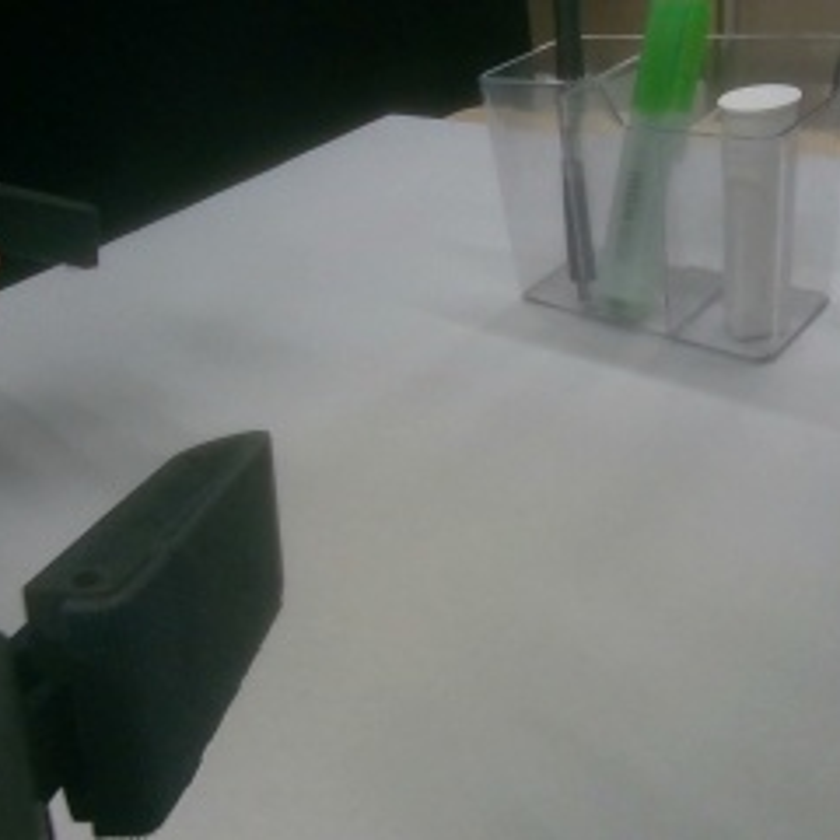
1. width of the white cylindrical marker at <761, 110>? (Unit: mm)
Somewhere near 21 mm.
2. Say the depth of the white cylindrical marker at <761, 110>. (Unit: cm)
About 24.6 cm from the camera.
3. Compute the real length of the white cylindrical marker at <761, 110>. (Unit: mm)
I make the white cylindrical marker at <761, 110> about 87 mm.
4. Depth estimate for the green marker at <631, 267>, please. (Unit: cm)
Roughly 30.2 cm.
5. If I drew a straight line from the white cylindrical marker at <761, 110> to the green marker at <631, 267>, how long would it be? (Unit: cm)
Roughly 7.7 cm.
